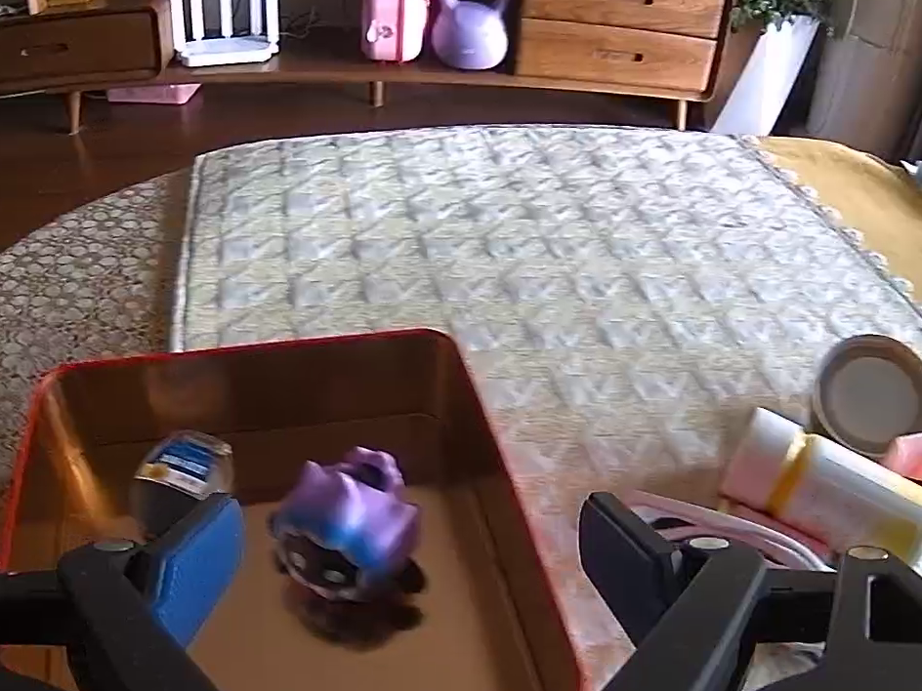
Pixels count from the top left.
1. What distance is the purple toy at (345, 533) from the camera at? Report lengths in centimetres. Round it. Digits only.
24
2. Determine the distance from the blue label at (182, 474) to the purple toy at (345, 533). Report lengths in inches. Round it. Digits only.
3
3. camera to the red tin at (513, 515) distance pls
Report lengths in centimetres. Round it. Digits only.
26
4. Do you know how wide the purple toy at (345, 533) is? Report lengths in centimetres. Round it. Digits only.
5
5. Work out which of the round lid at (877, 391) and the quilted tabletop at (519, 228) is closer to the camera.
round lid
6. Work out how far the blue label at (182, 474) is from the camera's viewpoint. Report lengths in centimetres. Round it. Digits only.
29
